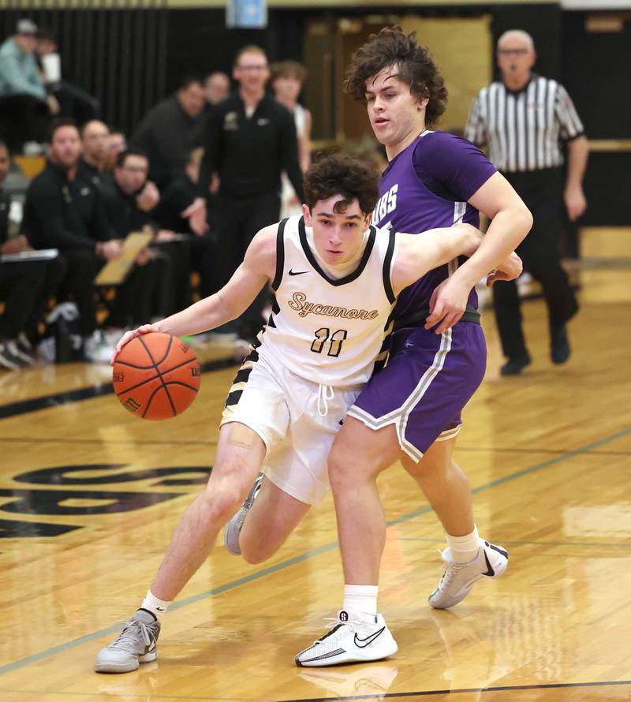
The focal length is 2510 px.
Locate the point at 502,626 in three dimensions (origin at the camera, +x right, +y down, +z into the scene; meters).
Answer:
(0.53, 0.78, 7.08)

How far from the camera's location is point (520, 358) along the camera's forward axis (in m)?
15.8

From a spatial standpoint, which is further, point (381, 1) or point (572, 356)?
point (381, 1)

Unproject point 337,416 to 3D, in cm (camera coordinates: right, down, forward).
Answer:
(6, 18, 687)

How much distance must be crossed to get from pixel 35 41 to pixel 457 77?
11.3 meters

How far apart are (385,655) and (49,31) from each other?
17599 millimetres

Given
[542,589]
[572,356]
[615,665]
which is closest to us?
[615,665]

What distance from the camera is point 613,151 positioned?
29.5m

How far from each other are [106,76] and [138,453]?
16.0 meters

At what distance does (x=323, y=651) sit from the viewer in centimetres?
649

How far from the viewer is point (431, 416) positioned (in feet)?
22.2

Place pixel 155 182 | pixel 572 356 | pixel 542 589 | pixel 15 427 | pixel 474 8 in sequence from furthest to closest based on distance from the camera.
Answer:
1. pixel 474 8
2. pixel 155 182
3. pixel 572 356
4. pixel 15 427
5. pixel 542 589

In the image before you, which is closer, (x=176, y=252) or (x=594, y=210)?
(x=176, y=252)

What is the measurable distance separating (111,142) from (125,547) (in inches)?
424

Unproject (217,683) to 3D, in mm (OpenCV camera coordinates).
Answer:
(-245, 828, 6261)

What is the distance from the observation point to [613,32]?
29.0 meters

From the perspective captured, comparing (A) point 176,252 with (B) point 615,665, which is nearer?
(B) point 615,665

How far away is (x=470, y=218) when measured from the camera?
23.2 ft

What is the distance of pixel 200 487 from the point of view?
33.9ft

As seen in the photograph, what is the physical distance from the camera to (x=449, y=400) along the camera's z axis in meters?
6.83

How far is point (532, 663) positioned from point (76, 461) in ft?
17.2

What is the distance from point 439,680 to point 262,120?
36.1 feet

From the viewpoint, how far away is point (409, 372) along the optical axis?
22.3 feet
